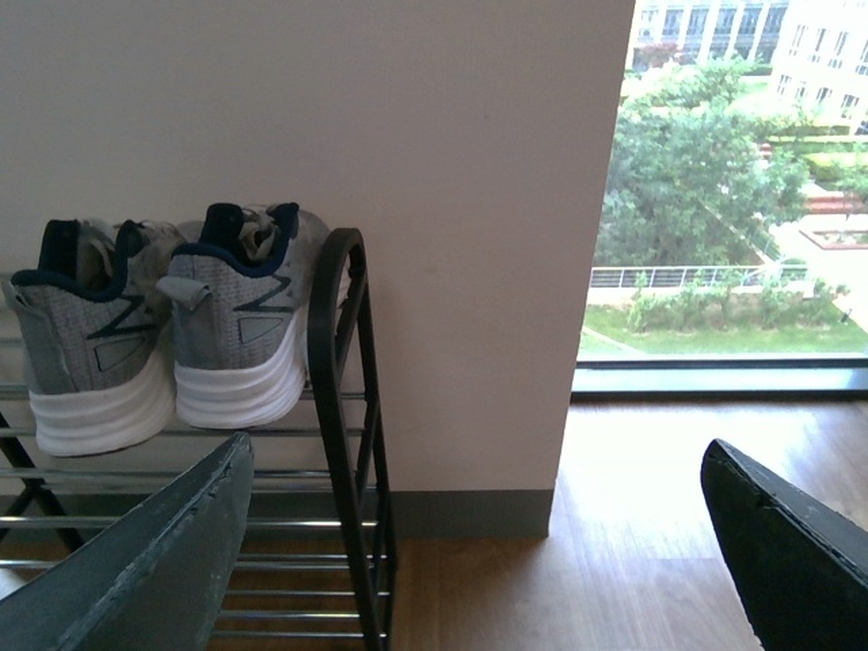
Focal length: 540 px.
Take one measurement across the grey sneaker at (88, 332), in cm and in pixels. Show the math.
Physical size ≈ 15.1 cm
Edges: (82, 454), (95, 223)
Size in the image = √((95 - 82)² + (454 - 223)²) = 231 px
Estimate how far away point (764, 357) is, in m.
1.125
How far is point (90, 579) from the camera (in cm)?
6.3
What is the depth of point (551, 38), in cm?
44.3
